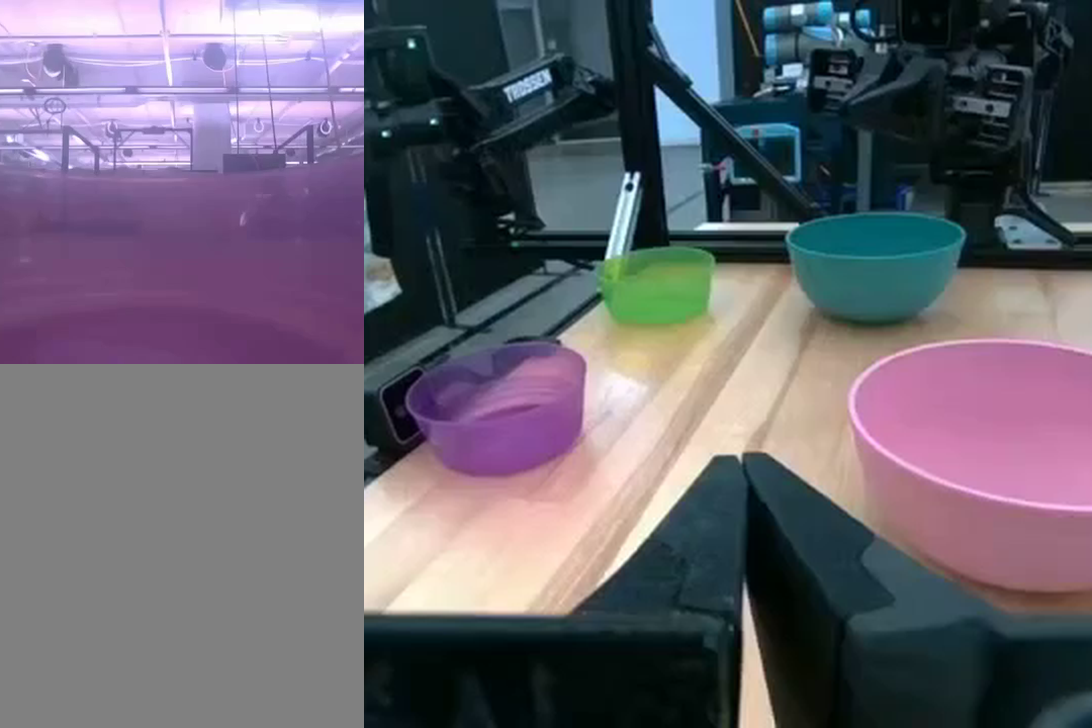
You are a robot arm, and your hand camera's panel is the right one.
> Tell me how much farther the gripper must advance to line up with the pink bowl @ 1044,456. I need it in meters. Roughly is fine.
0.21
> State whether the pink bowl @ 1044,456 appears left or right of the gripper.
right
